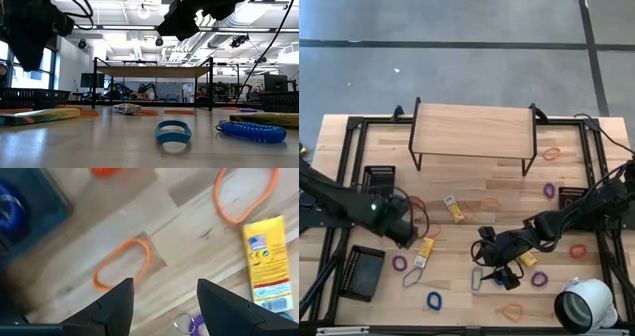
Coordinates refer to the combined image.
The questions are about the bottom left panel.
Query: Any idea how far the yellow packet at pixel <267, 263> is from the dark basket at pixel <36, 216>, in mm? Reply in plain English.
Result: Close to 234 millimetres.
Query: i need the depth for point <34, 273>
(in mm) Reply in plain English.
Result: The depth is 199 millimetres.
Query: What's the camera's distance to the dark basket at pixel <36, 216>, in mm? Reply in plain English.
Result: Estimated at 185 millimetres.
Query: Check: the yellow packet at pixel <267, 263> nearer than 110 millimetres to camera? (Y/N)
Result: N
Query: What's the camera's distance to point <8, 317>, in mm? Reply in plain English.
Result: Around 190 millimetres.
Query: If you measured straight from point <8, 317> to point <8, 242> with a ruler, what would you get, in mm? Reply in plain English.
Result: Roughly 82 millimetres.
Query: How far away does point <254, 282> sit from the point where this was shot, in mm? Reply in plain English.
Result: It's about 175 millimetres away.
